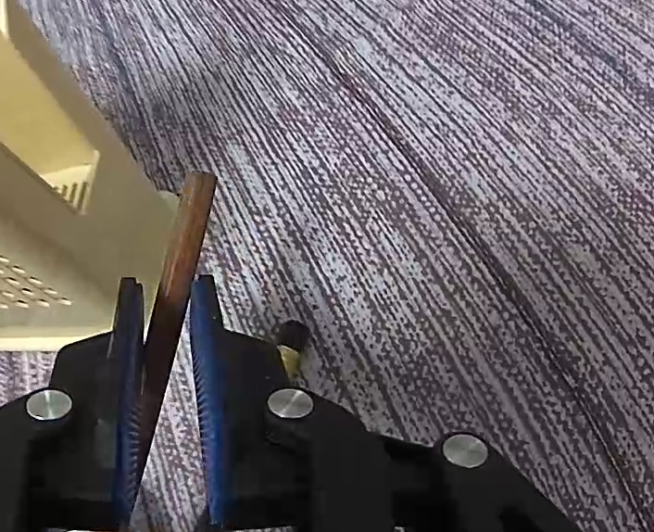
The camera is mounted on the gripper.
Estimate the camera's range to point (90,48). (Unit: mm)
Answer: 275 mm
closer one? point (489,142) / point (77,235)
Answer: point (77,235)
depth of point (636,292)
(Unit: mm)
Answer: 147 mm
